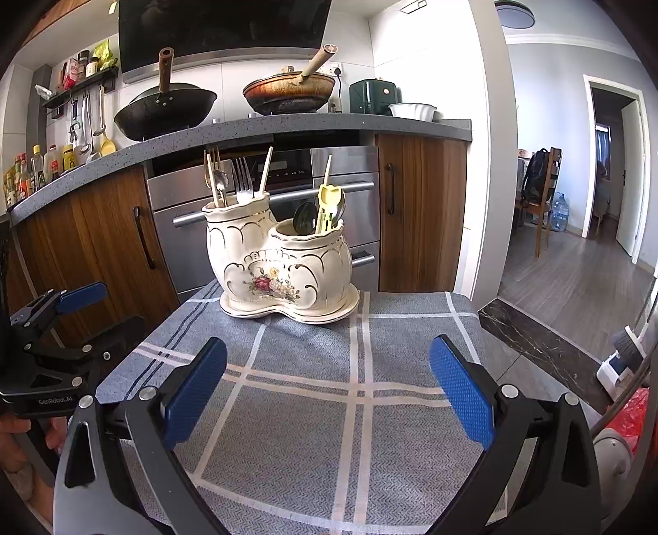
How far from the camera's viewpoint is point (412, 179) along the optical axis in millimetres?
723

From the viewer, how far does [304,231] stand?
0.978ft

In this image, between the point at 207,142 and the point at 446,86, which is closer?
the point at 207,142

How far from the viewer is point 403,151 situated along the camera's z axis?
67.0 cm

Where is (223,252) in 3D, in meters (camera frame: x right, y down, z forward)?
(-0.112, -0.019, 0.262)

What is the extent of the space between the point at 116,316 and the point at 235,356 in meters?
0.50

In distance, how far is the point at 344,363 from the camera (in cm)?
24.3

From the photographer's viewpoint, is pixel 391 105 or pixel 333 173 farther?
pixel 391 105

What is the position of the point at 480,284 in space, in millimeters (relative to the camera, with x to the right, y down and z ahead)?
(674, 63, 955)

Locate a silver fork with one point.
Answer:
[242, 182]

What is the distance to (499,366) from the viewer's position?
0.73 metres

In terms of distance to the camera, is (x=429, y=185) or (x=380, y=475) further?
(x=429, y=185)

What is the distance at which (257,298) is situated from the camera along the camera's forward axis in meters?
0.30

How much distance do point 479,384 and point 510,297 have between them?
1390 mm

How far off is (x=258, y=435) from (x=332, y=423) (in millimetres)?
63

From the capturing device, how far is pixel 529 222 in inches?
85.67

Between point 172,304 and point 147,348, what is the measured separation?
0.32 metres

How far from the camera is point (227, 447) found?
16.0 centimetres

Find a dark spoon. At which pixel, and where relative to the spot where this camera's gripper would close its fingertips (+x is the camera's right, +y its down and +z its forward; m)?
(305, 217), offset (-0.025, -0.099, 0.168)
